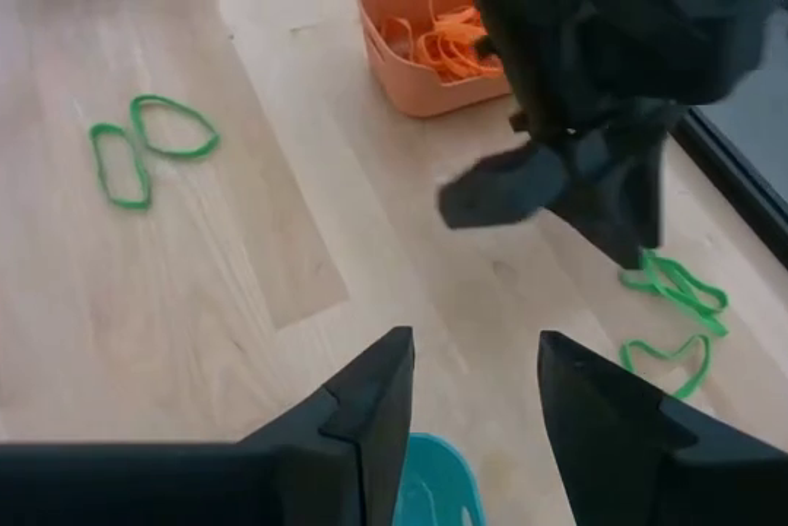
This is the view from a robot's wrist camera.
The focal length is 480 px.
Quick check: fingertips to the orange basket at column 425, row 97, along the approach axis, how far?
26.7 cm
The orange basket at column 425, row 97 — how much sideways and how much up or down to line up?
2.0 cm to the left and 4.9 cm up
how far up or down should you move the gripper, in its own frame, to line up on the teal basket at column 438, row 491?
12.6 cm down
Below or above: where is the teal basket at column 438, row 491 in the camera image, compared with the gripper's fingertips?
below
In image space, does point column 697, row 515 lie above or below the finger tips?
below
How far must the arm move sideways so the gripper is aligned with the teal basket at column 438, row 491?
1.0 cm to the left
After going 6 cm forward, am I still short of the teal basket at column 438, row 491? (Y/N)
Y
